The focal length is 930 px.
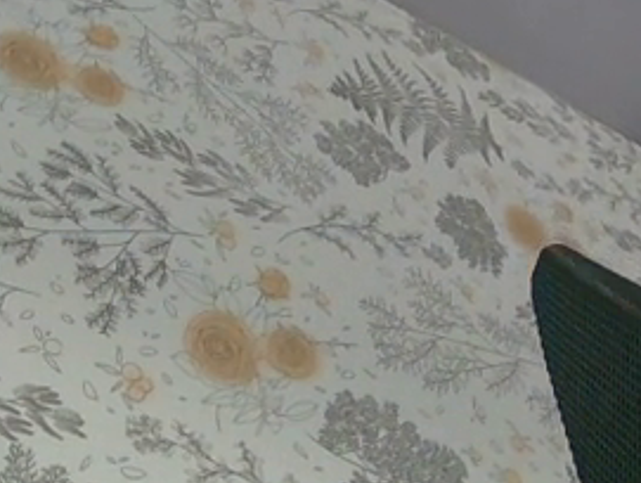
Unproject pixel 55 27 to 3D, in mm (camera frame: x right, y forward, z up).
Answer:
(-147, 499, 119)

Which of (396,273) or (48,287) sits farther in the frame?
(396,273)

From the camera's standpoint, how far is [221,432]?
422mm

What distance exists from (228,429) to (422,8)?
1.522ft

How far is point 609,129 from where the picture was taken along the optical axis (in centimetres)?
82.2

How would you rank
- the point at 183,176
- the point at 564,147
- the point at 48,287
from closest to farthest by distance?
the point at 48,287
the point at 183,176
the point at 564,147

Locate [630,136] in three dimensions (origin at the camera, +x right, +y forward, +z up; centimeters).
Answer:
(28.8, 87.6, 9.9)

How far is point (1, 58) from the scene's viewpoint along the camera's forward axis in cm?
46.4

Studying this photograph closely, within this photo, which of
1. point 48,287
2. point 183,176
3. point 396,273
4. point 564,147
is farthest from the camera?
point 564,147

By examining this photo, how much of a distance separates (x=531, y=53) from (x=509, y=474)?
418 mm

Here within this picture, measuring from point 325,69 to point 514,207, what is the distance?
0.165 m

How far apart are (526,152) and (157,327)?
38.5 cm

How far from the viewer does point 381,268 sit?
545 millimetres

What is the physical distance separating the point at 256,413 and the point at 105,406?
7.6 cm

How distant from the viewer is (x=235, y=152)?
1.733 feet

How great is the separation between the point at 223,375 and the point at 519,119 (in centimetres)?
39.5

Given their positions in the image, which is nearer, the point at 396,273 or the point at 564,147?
the point at 396,273

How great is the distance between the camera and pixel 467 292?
1.897 ft

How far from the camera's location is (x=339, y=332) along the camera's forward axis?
0.498 m

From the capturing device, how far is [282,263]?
50.1 cm

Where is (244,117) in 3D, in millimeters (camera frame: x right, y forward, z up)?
(-45, 549, 74)

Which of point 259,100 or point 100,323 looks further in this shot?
point 259,100

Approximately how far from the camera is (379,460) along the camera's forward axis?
466 mm
